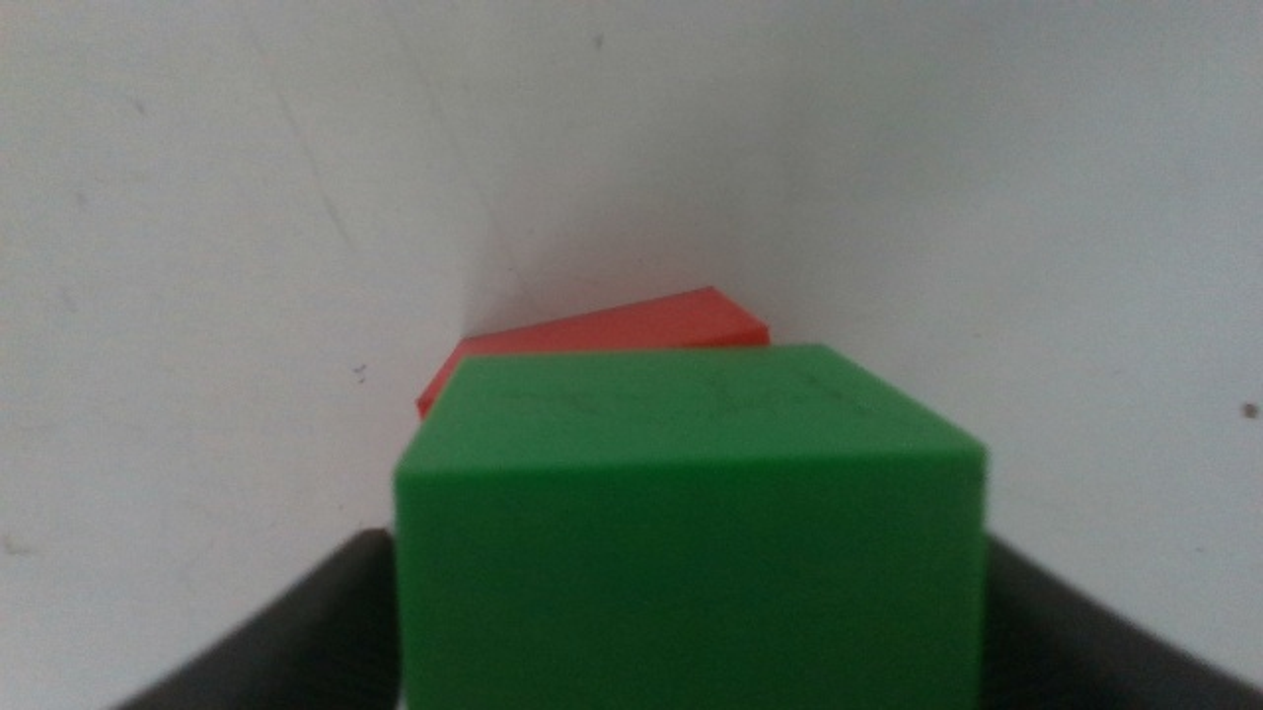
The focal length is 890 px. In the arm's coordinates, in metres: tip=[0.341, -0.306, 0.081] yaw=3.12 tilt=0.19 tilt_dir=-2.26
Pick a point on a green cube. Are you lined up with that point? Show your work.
Green cube: pixel (689, 533)
Where the gripper would land: (660, 587)
Gap right in the picture ≈ 0.001 m
Gap up in the picture ≈ 0.019 m
Picture right, in the arm's axes = (cos(yaw), sin(yaw)) = (cos(3.12), sin(3.12)) = (-1.000, 0.022)
Picture up, in the arm's axes = (-sin(yaw), cos(yaw)) = (-0.022, -1.000)
Move = gap right * picture right + gap up * picture up = 0.001 * (-1.000, 0.022) + 0.019 * (-0.022, -1.000) = (-0.001, -0.019) m
New position = tip + move = (0.341, -0.306) + (-0.001, -0.019) = (0.340, -0.325) m
Distance to move = sqrt((-0.001)^2 + (-0.019)^2) = 0.019 m
Lined up (within 0.02 m)? 0.019 < 0.02, so yes
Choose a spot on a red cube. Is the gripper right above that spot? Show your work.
Red cube: pixel (591, 330)
Where the gripper would land: (660, 587)
Gap right in the picture ≈ -0.005 m
Gap up in the picture ≈ 0.026 m
Picture right, in the arm's axes = (cos(yaw), sin(yaw)) = (cos(3.12), sin(3.12)) = (-1.000, 0.022)
Picture up, in the arm's axes = (-sin(yaw), cos(yaw)) = (-0.022, -1.000)
Move = gap right * picture right + gap up * picture up = -0.005 * (-1.000, 0.022) + 0.026 * (-0.022, -1.000) = (0.004, -0.026) m
New position = tip + move = (0.341, -0.306) + (0.004, -0.026) = (0.345, -0.332) m
Distance to move = sqrt(0.004^2 + (-0.026)^2) = 0.026 m
Lined up (within 0.02 m)? 0.026 >= 0.02, so no
